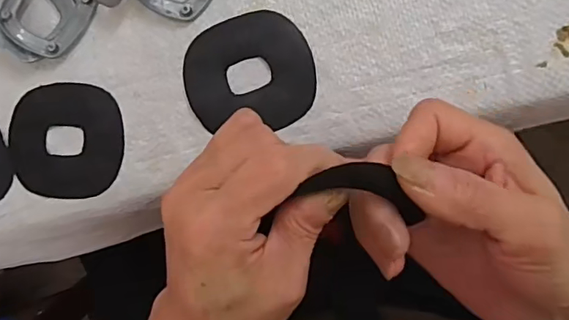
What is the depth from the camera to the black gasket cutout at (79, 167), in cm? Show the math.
Edges: (7, 141), (124, 141)
Actual size parallel to the image plane ≈ 7.9 cm
Apparent size = 124 - 7 = 117 px
Focal length ≈ 510 px
Depth = focal length · actual size / apparent size = 510 · 7.9 / 117 = 34.4 cm
